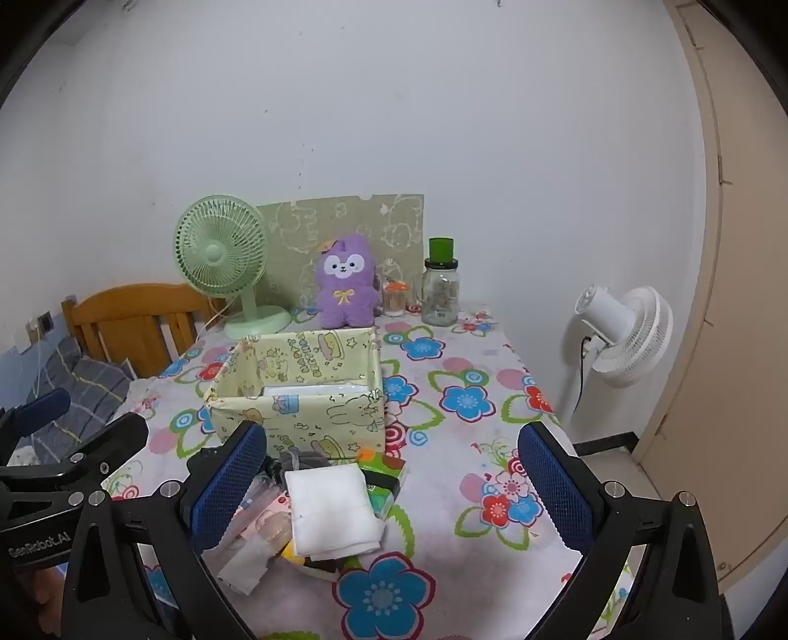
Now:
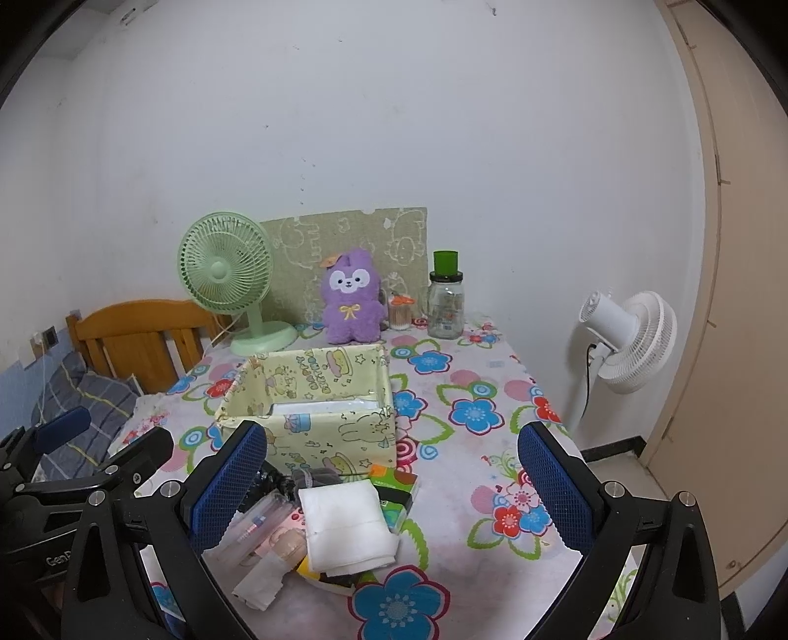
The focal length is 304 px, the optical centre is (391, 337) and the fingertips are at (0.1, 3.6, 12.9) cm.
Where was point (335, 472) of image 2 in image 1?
[323, 456]
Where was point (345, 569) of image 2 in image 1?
[330, 554]
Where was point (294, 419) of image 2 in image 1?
[283, 400]
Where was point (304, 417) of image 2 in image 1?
[292, 398]
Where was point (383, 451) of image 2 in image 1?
[372, 435]
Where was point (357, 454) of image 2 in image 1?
[346, 437]
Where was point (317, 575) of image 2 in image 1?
[302, 560]
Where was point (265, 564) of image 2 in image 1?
[250, 548]
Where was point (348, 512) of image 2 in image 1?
[335, 497]
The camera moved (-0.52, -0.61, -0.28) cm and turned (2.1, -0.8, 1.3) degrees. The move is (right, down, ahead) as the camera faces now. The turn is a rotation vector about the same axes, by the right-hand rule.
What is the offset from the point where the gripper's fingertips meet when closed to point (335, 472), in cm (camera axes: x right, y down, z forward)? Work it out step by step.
Match in image 1: (323, 456)
Lens distortion: small
Corrected for the turn = (323, 456) rotated by (-2.1, 0.8, -1.3) degrees = (329, 470)
Disparity in x = 329 - 335 = -6 px, too small to triangulate
Depth ~ 30.8 cm
Right of the camera ~ -6.2 cm
Down from the camera ~ 14.9 cm
From the fingertips = (right, down, depth) - fingertips = (-6.2, 14.9, 30.8) - (0.1, 3.6, 12.9) = (-6.3, 11.3, 17.9) cm
Between the fingers? no
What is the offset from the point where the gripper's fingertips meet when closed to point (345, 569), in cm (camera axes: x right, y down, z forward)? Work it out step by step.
Match in image 1: (330, 554)
Lens distortion: too large to triangulate
Depth ~ 18.7 cm
Right of the camera ~ -3.7 cm
Down from the camera ~ 18.4 cm
From the fingertips = (right, down, depth) - fingertips = (-3.7, 18.4, 18.7) - (0.1, 3.6, 12.9) = (-3.8, 14.8, 5.8) cm
Between the fingers? no
